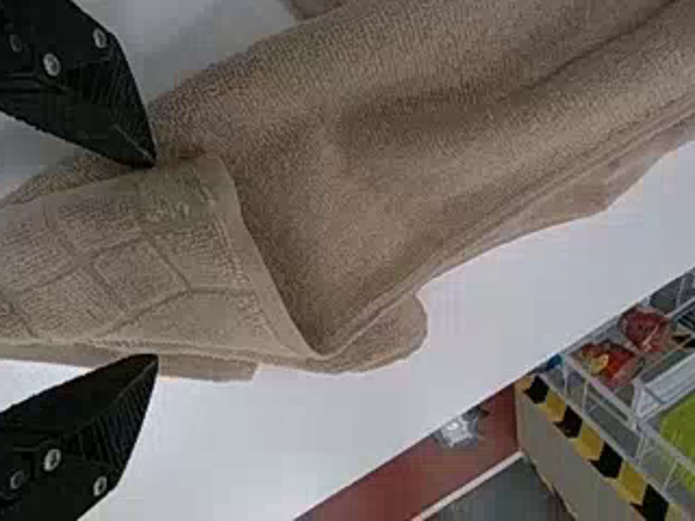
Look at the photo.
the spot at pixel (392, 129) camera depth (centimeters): 20.4
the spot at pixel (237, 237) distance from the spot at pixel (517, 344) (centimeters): 31.6
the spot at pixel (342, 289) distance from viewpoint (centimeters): 23.5
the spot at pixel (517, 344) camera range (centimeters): 41.5
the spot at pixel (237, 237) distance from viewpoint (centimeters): 17.5
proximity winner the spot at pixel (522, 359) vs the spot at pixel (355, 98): spot at pixel (355, 98)
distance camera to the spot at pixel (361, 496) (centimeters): 218.1
